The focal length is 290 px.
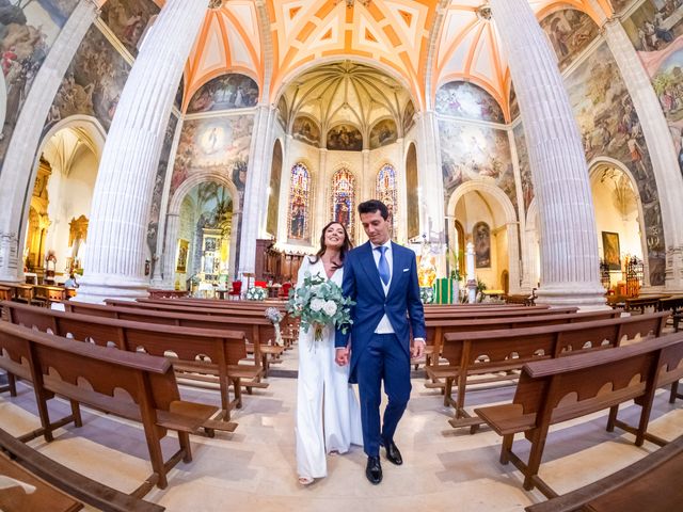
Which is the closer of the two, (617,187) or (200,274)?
(617,187)

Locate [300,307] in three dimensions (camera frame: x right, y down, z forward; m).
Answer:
(-0.25, 0.32, 1.75)

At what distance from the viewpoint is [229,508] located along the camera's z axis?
4.66 feet

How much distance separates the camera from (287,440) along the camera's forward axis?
2.10m

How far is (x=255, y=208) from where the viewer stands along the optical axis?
48.2 ft

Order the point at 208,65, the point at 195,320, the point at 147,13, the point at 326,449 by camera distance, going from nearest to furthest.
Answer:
the point at 326,449 → the point at 195,320 → the point at 147,13 → the point at 208,65

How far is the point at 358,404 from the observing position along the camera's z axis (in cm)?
206

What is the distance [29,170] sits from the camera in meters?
8.62

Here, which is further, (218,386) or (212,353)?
(218,386)

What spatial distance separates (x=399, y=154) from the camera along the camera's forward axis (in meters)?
20.5

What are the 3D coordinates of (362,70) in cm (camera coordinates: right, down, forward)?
(146, -1296, 2011)

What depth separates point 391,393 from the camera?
1707 millimetres

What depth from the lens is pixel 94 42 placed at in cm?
1011

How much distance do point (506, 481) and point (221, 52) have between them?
2010 cm

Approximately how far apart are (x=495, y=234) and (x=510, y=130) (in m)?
6.40

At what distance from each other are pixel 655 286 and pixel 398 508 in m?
12.9

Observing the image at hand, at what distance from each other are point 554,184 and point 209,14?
1730cm

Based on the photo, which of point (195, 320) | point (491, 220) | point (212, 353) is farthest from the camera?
point (491, 220)

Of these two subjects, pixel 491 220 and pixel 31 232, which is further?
pixel 491 220

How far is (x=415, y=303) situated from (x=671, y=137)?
13279 mm

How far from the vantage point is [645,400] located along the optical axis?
201cm

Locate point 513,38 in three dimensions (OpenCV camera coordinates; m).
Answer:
(3.64, -4.59, 6.07)

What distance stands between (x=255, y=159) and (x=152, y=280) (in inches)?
306
